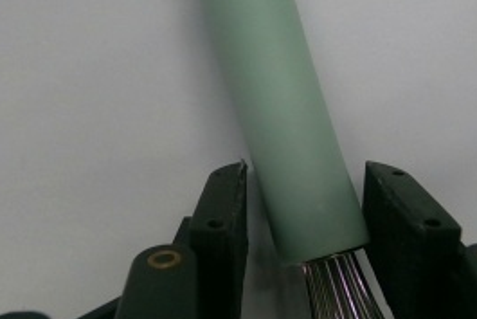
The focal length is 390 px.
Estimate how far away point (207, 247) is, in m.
0.068
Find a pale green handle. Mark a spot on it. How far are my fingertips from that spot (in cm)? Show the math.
Where the fingertips would meet: pixel (298, 199), depth ≈ 11.4 cm
Pale green handle: pixel (249, 6), depth ≈ 9.6 cm
Ahead = object depth - fingertip depth = 9.6 - 11.4 = -1.8 cm
Right of the fingertips ≈ -1.3 cm
Down from the fingertips ≈ -4.9 cm
Straight-line distance = √(ahead² + right² + down²) = √((-1.8)² + (-1.3)² + (-4.9)²) = 5.4 cm
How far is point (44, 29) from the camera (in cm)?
11.6
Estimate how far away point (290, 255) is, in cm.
8.2
